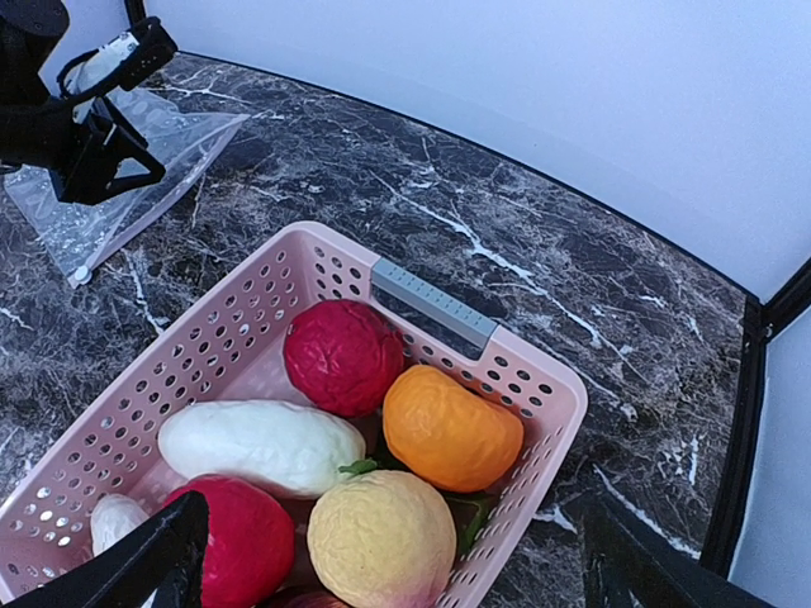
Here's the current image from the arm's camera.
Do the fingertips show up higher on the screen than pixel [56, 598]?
yes

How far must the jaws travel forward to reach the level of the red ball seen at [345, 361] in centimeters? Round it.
14

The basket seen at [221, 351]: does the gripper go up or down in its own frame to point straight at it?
down

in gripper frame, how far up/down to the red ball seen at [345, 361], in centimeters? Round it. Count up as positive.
-4

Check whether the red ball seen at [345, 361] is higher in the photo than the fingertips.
yes

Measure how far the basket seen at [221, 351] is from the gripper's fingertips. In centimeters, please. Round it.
20

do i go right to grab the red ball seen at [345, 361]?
no

